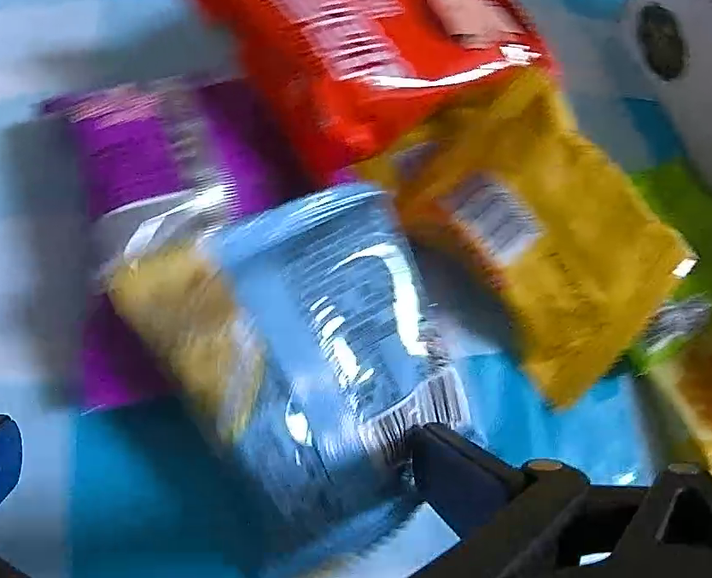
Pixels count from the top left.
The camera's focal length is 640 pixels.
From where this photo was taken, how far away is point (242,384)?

131 millimetres.

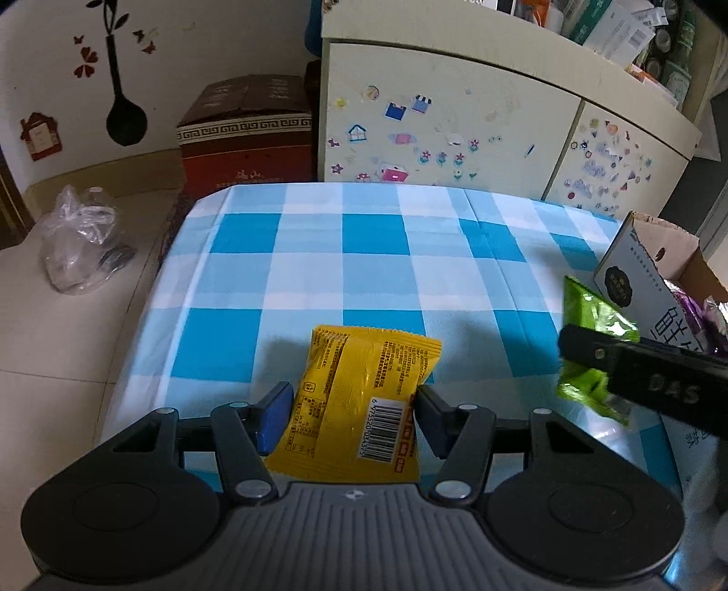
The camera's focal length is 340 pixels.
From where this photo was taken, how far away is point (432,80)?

244 millimetres.

